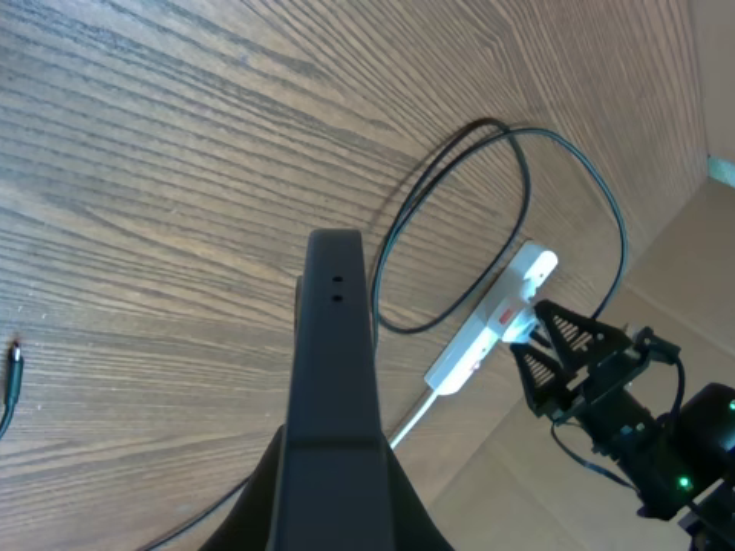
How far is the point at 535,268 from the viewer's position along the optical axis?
1.826 feet

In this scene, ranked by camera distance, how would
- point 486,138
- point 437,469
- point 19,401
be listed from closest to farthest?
point 19,401
point 486,138
point 437,469

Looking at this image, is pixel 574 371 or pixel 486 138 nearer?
pixel 486 138

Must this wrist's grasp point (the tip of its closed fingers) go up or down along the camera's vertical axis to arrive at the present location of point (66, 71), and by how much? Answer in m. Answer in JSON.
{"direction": "up", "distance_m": 0.119}

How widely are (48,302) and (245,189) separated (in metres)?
0.122

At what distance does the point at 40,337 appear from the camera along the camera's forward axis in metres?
0.260

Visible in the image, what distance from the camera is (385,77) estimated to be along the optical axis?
30.6 centimetres

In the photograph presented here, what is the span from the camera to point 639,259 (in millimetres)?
855

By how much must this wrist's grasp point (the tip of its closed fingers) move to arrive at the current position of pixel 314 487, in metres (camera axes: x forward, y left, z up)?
(-0.029, 0.001, 0.005)

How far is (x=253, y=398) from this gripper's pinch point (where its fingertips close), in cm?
33.9

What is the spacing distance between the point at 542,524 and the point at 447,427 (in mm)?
278

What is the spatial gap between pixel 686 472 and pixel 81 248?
1.713 ft

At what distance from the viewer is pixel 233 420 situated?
41.6cm

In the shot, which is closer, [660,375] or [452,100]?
[452,100]

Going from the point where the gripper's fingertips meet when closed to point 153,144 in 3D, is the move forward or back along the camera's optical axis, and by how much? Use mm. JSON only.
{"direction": "forward", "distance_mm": 145}

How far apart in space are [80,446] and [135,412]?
0.131 feet

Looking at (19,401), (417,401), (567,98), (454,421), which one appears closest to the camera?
(19,401)

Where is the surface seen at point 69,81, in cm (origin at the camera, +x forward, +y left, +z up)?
(20.2, 12.6, 8.2)

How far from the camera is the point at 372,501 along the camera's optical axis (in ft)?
0.211

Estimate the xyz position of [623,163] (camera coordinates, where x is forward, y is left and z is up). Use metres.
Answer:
(0.597, -0.300, 0.132)

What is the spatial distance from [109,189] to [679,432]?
51.0 cm

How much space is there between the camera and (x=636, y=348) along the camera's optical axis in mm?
515

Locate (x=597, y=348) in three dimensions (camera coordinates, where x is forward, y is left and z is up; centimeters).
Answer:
(47.9, -21.6, -6.8)

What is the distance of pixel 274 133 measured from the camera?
28.0cm

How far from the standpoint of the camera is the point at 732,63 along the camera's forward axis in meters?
0.530

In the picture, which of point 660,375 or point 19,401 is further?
point 660,375

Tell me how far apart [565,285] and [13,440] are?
0.662 m
